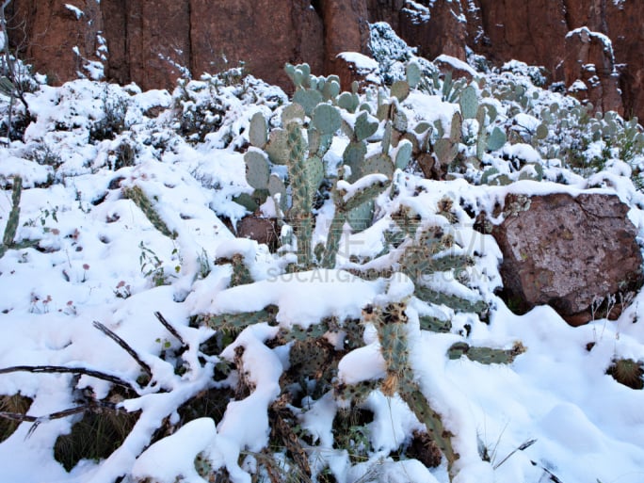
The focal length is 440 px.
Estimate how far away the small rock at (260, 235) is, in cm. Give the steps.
Edges: (237, 223), (278, 242)
Physical size ≈ 37.8 cm
Size in pixels = sqrt((278 - 237)^2 + (242 - 223)^2) = 45 px
Depth = focal length * physical size / size in pixels = 440 * 37.8 / 45 = 369.6 cm
